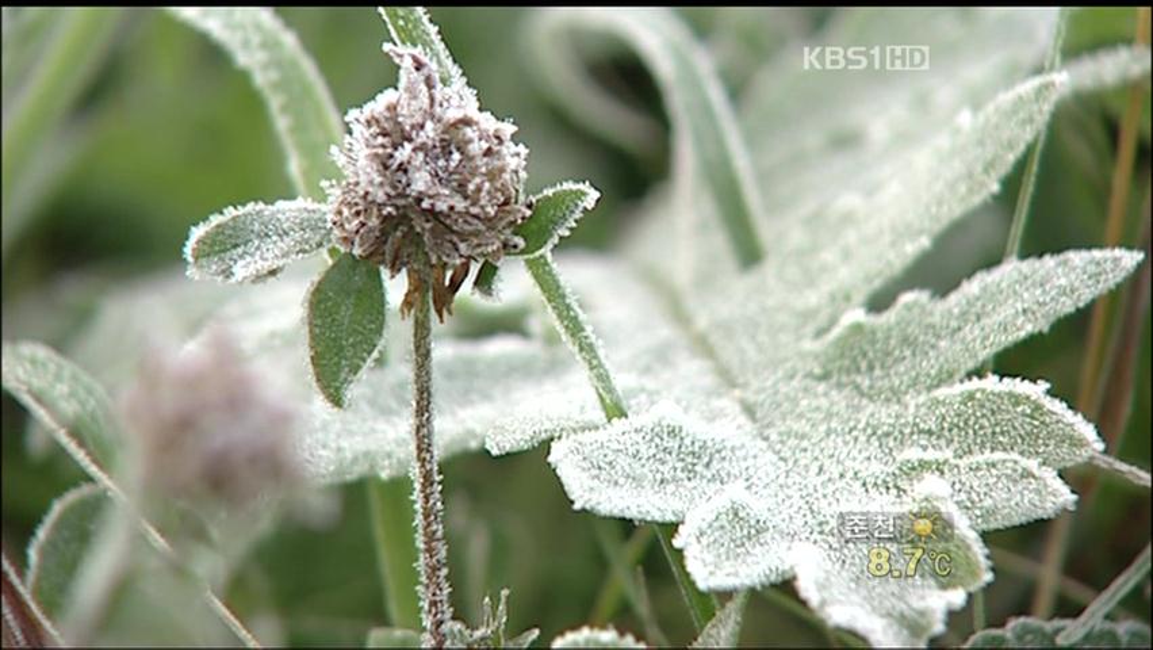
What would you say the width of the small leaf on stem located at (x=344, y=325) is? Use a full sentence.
To grasp the small leaf on stem located at (x=344, y=325), the gripper must open about 0.9 centimetres.

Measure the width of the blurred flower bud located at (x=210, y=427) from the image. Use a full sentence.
The physical width of the blurred flower bud located at (x=210, y=427) comes out to 1.9 centimetres.

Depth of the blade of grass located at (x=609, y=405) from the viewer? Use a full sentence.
The depth at the blade of grass located at (x=609, y=405) is 26.3 centimetres.

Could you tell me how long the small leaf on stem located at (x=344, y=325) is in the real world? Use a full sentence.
The estimate for the length of the small leaf on stem located at (x=344, y=325) is 1.7 centimetres.

